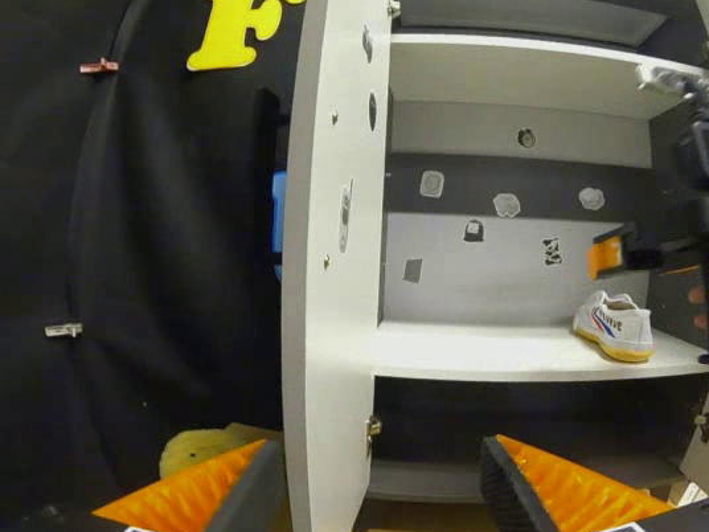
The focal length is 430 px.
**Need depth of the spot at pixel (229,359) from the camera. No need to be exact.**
~92 cm

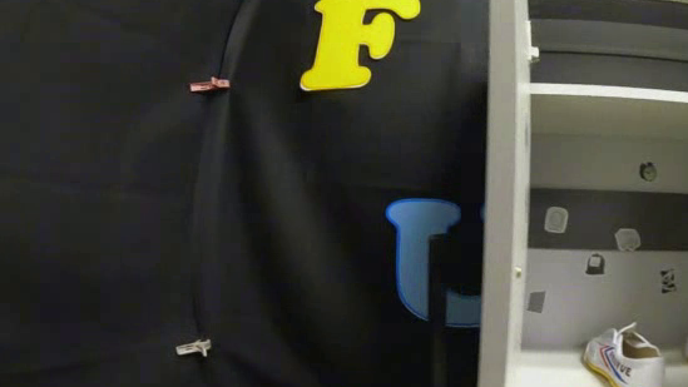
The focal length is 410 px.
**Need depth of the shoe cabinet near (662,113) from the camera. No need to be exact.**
~40 cm

